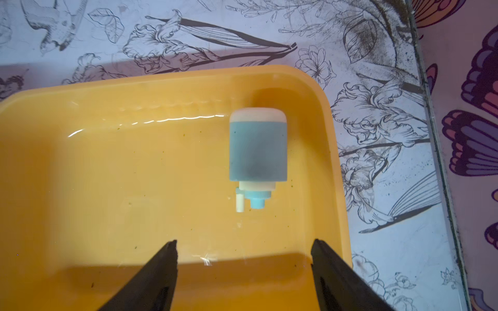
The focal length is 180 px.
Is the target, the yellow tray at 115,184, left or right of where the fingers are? left
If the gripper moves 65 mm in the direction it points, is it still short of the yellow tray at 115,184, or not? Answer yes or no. yes
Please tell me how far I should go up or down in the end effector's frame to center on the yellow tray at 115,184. down by 55 mm
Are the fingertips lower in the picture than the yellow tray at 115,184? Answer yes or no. yes
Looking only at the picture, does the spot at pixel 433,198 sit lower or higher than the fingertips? higher
